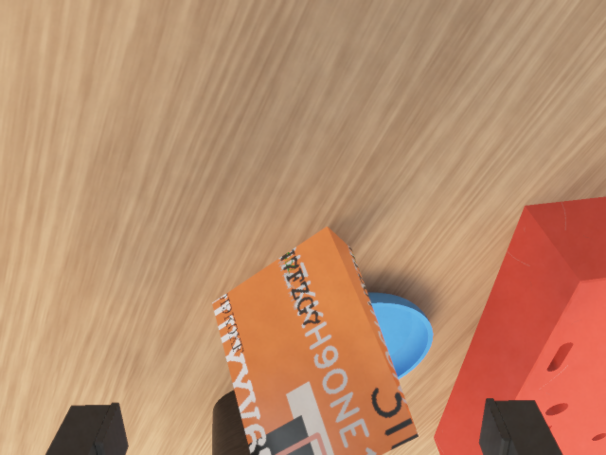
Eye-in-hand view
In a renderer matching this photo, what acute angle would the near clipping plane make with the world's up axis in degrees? Roughly 46°
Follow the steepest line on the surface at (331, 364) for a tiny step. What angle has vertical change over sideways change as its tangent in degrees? Roughly 77°
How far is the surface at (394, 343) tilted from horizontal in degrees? Roughly 0°
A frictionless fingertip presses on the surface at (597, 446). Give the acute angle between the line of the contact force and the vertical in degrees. Roughly 0°
